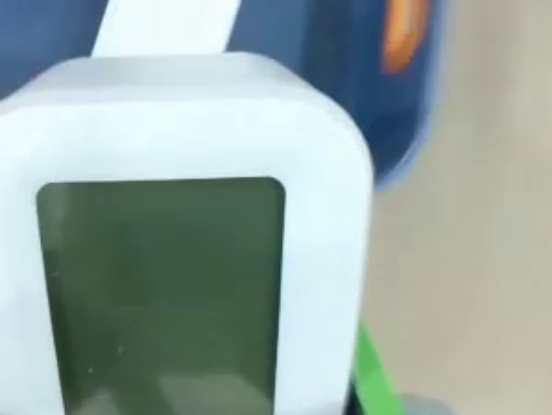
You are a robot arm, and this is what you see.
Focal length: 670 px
Q1. i need the depth for the digital clock at (161,347)
Report lengths in mm. Format: JSON
A1. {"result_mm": 113}

Q2. What's the distance to the point at (80,30) from the camera position? Report lengths in mm. Format: JSON
A2. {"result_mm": 309}

Q3. Straight-line distance, the point at (202,406) to the digital clock at (161,347)? Report lengths in mm. Format: JSON
A3. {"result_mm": 15}

Q4. I want to know how far the point at (338,166) is from the camera. Report lengths in mm. Format: JSON
A4. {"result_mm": 104}

Q5. What's the z-distance of the point at (421,89) from the camera? Report lengths in mm. Format: JSON
A5. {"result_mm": 247}

